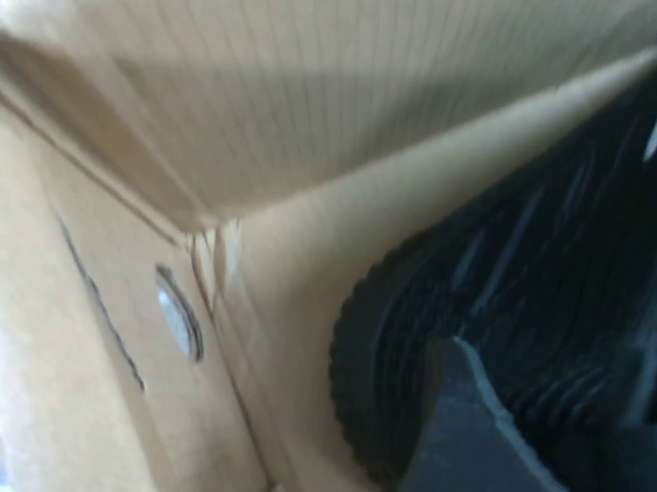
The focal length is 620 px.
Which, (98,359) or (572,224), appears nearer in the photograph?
(98,359)

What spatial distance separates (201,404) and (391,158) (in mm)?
105

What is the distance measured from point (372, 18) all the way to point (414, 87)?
4.2cm

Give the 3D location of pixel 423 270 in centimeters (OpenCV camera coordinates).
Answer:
(2.6, 0.3, 16.5)

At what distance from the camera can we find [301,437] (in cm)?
19.2

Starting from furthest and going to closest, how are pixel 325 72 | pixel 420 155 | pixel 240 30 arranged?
pixel 420 155 → pixel 325 72 → pixel 240 30

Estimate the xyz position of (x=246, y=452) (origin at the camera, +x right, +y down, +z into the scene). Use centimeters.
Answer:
(-2.2, 5.5, 17.9)

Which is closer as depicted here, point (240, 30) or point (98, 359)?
point (98, 359)

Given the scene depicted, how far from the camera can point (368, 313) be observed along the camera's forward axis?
0.570ft

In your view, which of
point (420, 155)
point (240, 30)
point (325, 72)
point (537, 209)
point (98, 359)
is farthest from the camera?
point (420, 155)

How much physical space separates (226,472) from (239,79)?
9.1 cm

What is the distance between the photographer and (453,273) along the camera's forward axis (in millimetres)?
162

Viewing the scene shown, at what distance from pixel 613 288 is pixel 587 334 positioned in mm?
12

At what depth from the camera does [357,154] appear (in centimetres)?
19.6

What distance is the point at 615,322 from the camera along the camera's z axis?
0.458ft

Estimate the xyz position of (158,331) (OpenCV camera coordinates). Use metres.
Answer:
(-0.037, 0.016, 0.140)

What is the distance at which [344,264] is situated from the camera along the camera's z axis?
20.3 centimetres

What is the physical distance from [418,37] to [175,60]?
0.057 metres

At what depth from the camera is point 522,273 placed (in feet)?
0.511

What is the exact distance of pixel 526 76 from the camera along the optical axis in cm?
19.1

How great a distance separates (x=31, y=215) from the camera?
0.089m

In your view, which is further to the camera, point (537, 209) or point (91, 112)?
point (537, 209)

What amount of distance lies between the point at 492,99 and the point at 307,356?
10.0 cm
